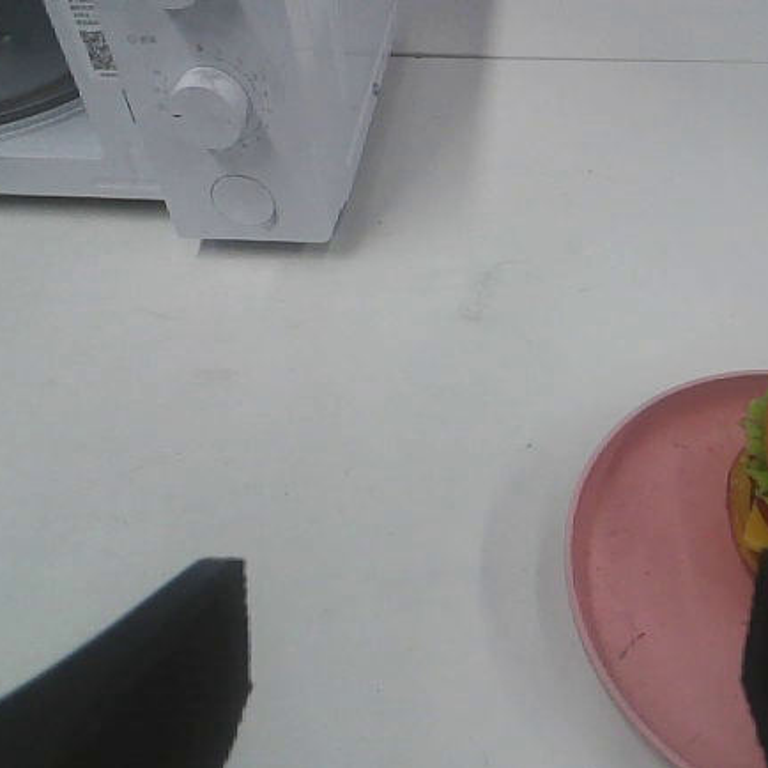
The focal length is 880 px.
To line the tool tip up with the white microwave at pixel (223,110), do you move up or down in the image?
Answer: Up
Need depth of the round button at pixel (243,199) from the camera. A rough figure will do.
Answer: 50 cm
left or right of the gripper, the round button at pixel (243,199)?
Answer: Left
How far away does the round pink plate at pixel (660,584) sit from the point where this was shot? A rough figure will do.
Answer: 39 cm
